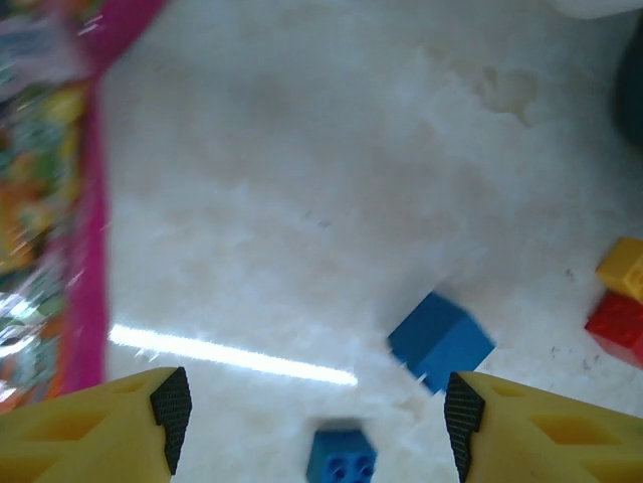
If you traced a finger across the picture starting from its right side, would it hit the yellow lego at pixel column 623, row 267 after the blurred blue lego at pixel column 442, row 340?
no
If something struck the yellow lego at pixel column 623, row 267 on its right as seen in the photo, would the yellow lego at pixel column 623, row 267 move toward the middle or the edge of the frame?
the middle
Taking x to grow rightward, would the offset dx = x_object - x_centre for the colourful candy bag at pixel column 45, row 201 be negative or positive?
negative
